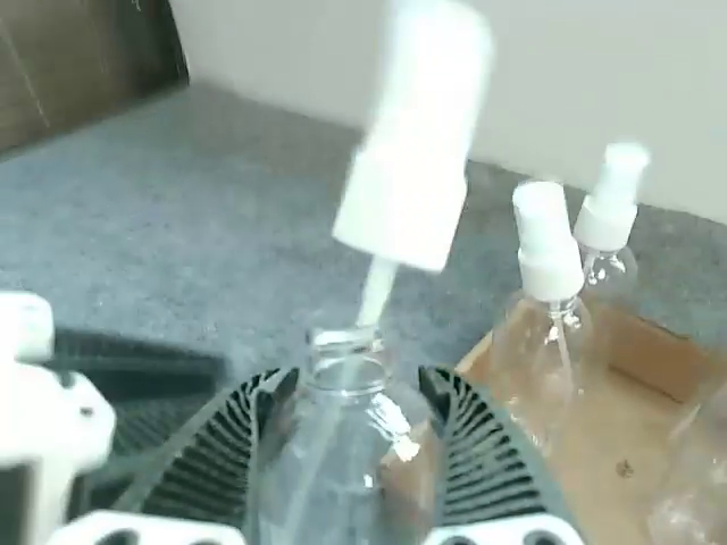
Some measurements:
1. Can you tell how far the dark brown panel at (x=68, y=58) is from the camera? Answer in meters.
roughly 0.623 meters
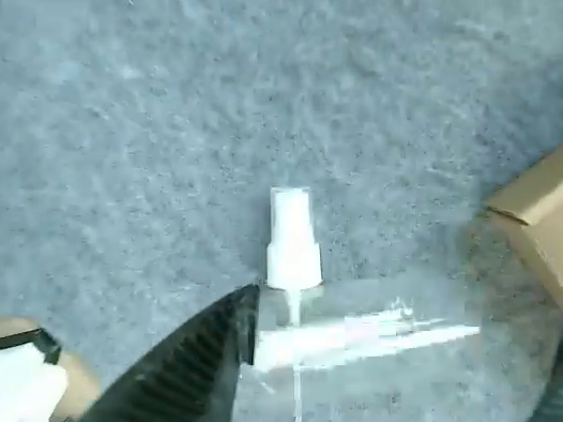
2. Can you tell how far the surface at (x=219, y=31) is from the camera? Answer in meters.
roughly 0.201 meters
